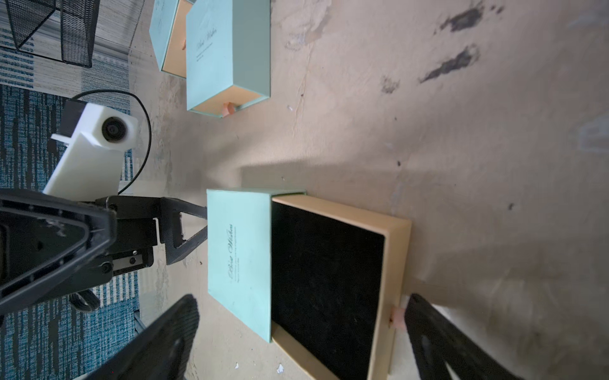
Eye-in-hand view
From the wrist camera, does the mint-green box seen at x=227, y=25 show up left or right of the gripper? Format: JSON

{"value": "left"}

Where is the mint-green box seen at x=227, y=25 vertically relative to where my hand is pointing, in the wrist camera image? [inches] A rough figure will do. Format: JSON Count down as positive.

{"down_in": -5}

